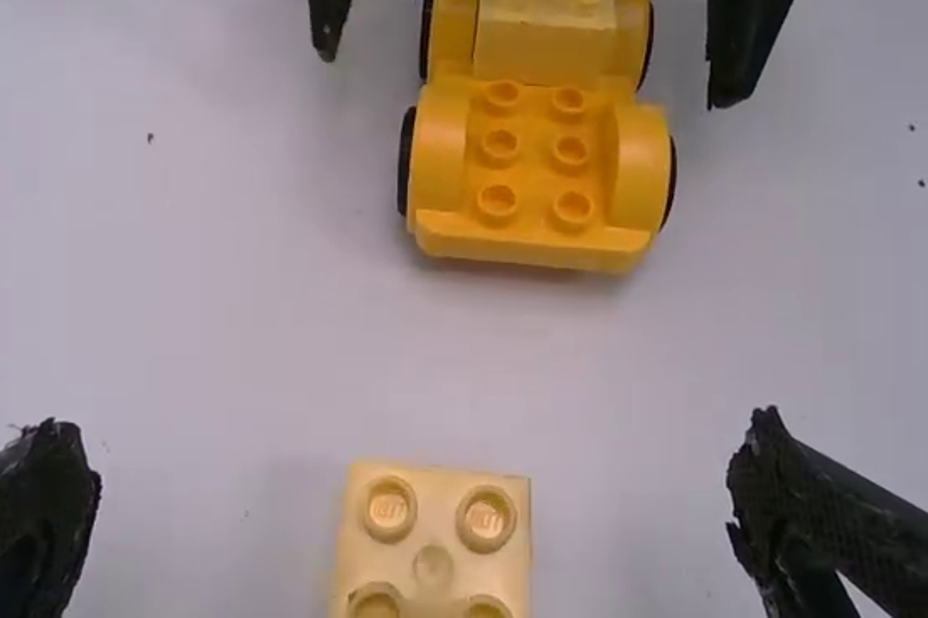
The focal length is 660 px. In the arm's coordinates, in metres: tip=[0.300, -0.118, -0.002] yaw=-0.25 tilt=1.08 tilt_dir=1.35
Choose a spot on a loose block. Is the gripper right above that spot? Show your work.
Loose block: at (435, 549)
Going straight down, the gripper lands at: (414, 500)
Offset right in the picture ≈ 0.003 m
Offset up in the picture ≈ -0.008 m
Picture right, in the arm's axes = (cos(yaw), sin(yaw)) = (cos(-0.25), sin(-0.25)) = (0.969, -0.247)
Picture up, in the arm's axes = (-sin(yaw), cos(yaw)) = (0.247, 0.969)
Move = offset right × picture right + offset up × picture up = 0.003 × (0.969, -0.247) + (-0.008) × (0.247, 0.969) = (0.001, -0.008) m
Target = tip + move = (0.300, -0.118) + (0.001, -0.008) = (0.301, -0.126) m
Distance to move = √(0.001² + (-0.008)²) = 0.008 m
Lined up (within 0.02 m)? 0.008 < 0.02, so yes
